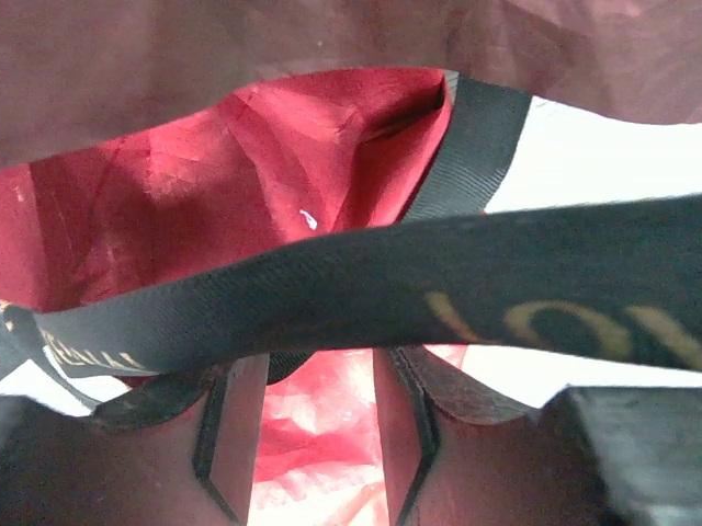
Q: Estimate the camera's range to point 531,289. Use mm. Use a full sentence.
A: Point 531,289 sits 52 mm from the camera.
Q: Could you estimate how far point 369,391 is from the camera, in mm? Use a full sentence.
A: The distance from the camera to point 369,391 is 196 mm.
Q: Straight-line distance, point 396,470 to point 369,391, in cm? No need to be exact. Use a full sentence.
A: The distance of point 396,470 from point 369,391 is about 10 cm.
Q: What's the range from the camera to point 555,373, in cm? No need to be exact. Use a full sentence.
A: In this image, the depth of point 555,373 is roughly 20 cm.
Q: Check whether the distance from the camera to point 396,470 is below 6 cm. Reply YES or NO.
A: NO
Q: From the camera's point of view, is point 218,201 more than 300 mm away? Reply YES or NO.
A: NO
